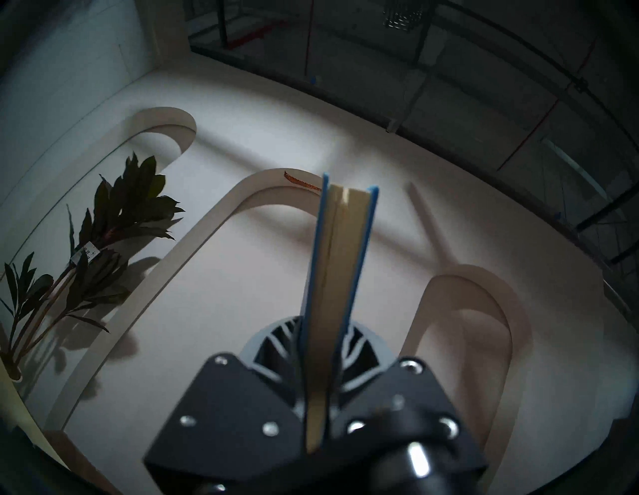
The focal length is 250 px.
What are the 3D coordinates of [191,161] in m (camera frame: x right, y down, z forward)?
(-0.838, -0.579, 1.564)

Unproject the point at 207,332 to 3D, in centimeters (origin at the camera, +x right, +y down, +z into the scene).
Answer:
(-58.7, 46.1, 126.9)

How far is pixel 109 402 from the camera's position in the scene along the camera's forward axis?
40.42 inches

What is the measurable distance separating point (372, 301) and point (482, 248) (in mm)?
875

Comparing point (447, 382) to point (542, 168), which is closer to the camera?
point (447, 382)

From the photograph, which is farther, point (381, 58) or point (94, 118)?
point (381, 58)

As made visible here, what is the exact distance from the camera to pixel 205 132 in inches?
67.13

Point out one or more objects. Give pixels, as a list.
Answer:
- blue-covered notebook [336,263]

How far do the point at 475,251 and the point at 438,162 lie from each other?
2.572ft

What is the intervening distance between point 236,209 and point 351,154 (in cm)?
91.9

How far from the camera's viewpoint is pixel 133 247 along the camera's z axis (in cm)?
123.6

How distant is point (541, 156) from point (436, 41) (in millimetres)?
2282

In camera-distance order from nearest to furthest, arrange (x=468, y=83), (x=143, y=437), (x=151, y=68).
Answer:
(x=143, y=437), (x=151, y=68), (x=468, y=83)

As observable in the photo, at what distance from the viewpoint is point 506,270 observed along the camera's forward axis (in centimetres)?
144.2

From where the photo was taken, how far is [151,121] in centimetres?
191.4

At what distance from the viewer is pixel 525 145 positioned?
2.71 metres

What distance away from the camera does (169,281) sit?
1372 millimetres

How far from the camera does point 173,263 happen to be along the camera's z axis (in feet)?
4.38
